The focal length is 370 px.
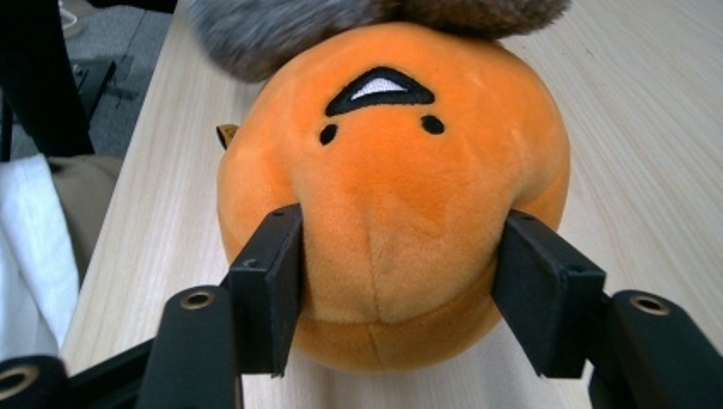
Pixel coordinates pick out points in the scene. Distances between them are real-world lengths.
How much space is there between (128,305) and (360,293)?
0.13m

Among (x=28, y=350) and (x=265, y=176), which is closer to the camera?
(x=265, y=176)

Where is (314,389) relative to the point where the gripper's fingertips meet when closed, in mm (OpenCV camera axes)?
(-27, 66, 32)

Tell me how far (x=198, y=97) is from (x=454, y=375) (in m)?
0.22

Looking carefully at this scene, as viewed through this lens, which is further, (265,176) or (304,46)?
(304,46)

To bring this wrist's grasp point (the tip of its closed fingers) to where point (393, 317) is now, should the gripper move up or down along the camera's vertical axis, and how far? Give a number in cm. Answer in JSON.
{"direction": "down", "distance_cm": 1.8}

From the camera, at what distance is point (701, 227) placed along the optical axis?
0.698 feet

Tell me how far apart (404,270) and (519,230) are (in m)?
0.03

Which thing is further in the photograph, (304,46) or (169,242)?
(169,242)

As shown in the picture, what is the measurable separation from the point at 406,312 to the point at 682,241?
0.691ft

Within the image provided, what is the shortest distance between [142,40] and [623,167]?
1624mm

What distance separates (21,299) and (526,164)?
281mm

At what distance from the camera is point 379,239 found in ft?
0.26

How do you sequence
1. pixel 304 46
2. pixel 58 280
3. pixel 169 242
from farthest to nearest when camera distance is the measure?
pixel 58 280 > pixel 169 242 > pixel 304 46

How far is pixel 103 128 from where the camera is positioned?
1.11 m

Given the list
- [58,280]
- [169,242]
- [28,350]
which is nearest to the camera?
[169,242]

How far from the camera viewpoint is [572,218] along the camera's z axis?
0.678 feet

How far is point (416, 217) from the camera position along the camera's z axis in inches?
3.07

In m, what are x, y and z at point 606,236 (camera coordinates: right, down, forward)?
(0.134, 0.017, 0.202)

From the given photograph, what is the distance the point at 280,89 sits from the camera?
0.10 meters

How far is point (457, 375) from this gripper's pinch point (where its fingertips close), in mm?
82

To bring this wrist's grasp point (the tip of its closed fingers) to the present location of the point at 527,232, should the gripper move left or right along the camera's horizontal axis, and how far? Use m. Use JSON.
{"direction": "right", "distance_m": 0.027}

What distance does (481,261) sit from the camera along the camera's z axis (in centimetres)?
8.3

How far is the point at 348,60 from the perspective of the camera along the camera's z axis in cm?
9.3

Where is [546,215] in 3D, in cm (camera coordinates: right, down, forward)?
(5.1, 0.3, 10.1)

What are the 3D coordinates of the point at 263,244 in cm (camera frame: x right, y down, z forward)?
(-1.9, 0.8, 7.4)

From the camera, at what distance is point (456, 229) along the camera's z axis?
0.08m
